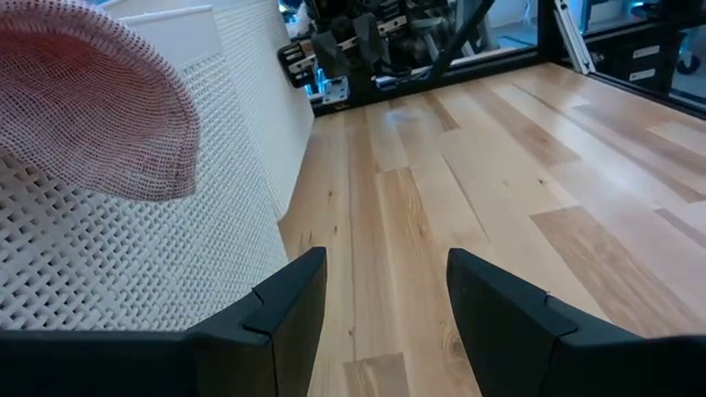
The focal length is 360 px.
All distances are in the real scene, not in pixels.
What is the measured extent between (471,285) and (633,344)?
0.04 meters

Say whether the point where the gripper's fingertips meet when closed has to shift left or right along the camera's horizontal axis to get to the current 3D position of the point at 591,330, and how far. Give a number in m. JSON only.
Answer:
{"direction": "right", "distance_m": 0.029}

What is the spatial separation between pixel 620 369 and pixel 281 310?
0.170 ft

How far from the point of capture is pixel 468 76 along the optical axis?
2.316 feet

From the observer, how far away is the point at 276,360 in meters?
0.06

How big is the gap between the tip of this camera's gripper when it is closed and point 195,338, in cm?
7.9

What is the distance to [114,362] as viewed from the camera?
1.38 inches

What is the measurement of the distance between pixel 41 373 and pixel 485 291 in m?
0.07

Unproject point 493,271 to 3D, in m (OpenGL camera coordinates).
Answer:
(0.032, -0.016, -0.083)

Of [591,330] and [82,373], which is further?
[591,330]

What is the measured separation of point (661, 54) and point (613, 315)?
2.463 ft

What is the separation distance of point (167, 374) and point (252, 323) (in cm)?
2.6

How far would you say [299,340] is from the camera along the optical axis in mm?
72

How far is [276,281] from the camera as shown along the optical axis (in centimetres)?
7.7

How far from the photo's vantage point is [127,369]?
0.116 ft

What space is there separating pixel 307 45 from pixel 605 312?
0.45 meters

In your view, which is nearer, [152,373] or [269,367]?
[152,373]

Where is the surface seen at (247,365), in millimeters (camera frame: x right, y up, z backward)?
(-15, -22, -48)

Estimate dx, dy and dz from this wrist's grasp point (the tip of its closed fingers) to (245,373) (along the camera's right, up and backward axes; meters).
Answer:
(-0.025, -0.004, 0.062)

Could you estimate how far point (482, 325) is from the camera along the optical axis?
8.2 cm

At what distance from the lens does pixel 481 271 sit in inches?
3.33

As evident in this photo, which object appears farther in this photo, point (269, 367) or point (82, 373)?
point (269, 367)

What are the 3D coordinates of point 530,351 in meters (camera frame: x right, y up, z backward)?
(0.031, -0.027, -0.063)

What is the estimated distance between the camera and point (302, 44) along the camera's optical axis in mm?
493
